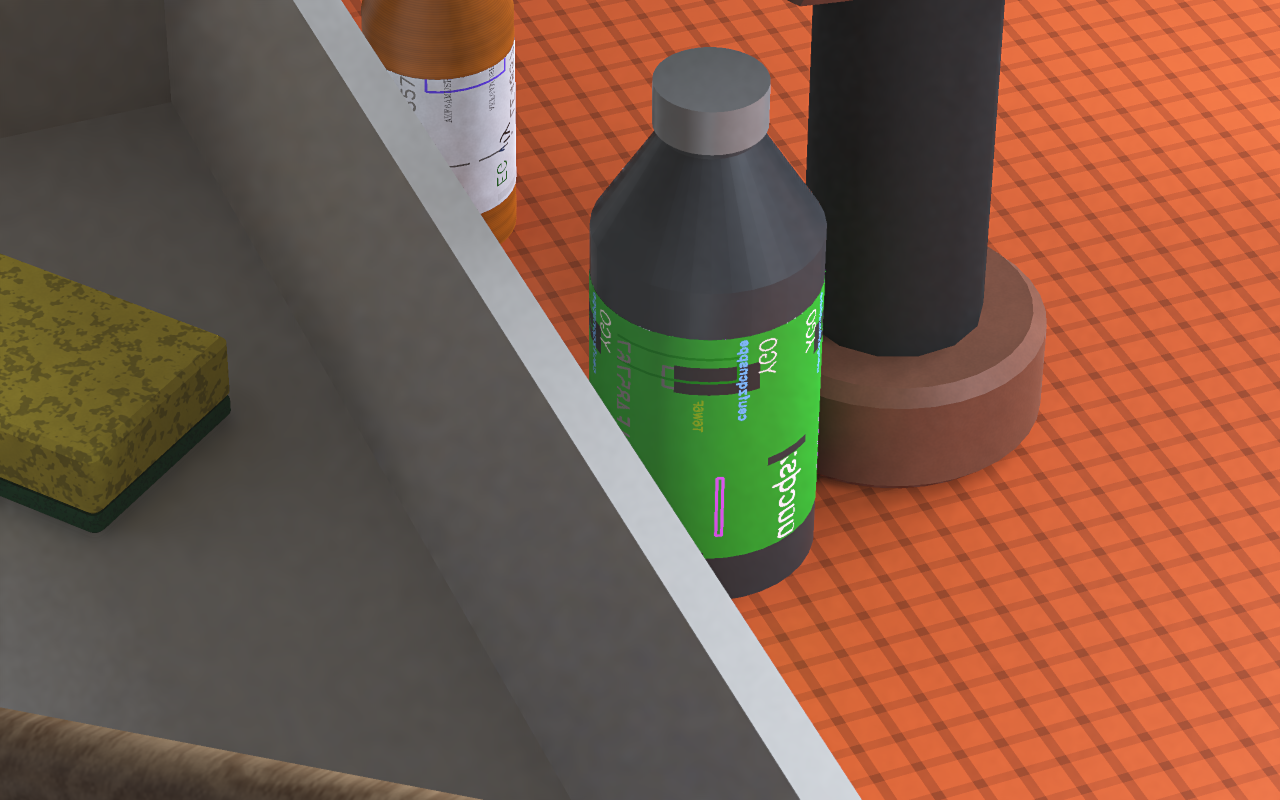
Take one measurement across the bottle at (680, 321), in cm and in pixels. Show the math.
Actual size ≈ 6.1 cm
Edge pixels: (589, 318), (822, 326)
Size in the image = √((822 - 589)² + (326 - 318)²) = 233 px
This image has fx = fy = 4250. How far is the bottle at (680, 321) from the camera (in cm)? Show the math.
Distance = focal length · actual size / size in the image = 4250 · 6.1 / 233 = 111.3 cm
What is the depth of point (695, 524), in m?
1.125
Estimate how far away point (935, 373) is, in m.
1.164
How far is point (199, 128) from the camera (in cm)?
129.6
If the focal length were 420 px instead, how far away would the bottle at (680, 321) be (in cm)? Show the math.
Distance = focal length · actual size / size in the image = 420 · 6.1 / 233 = 11.0 cm
